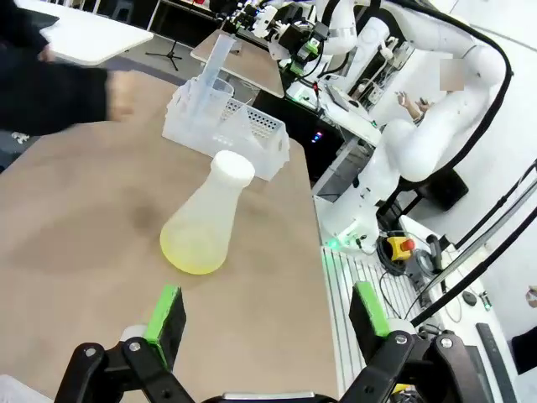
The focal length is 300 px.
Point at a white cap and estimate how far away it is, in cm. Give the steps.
Pixel: (230, 164)
Opposite edges: (215, 155), (251, 179)
Size in pixels = sqrt((251 - 215)^2 + (179 - 155)^2) = 43 px
Physical size ≈ 5.1 cm
Distance from the camera = focal length * physical size / size in pixels = 300 * 5.1 / 43 = 35.6 cm
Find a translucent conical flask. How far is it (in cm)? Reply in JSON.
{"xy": [196, 234], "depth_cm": 38.0}
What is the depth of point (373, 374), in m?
0.08
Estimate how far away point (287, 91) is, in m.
1.81
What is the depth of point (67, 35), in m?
0.79
